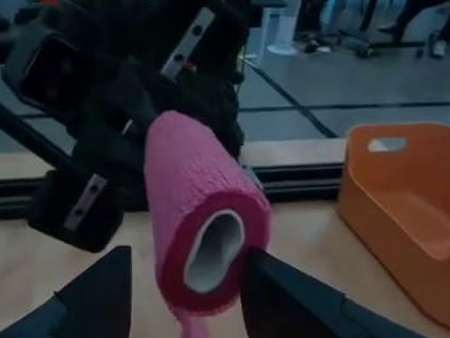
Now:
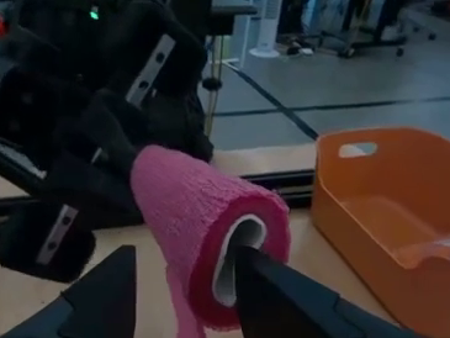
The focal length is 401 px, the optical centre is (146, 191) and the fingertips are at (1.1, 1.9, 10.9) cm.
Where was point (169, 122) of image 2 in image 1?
[204, 103]
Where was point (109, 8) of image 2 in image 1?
out of view
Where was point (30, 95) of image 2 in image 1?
[69, 63]
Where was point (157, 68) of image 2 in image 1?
[194, 41]
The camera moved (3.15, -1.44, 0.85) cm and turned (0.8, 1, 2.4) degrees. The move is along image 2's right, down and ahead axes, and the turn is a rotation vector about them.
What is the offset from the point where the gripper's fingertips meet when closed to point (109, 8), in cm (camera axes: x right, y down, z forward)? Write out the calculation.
Match in image 1: out of view, so can't triangulate
Depth by eye ~ 29.0 cm
Right of the camera ~ -2.8 cm
Down from the camera ~ -13.4 cm
From the fingertips = (right, down, depth) - fingertips = (-2.8, -13.4, 29.0) - (1.1, 1.9, 10.9) = (-3.9, -15.3, 18.1) cm
Between the fingers? no
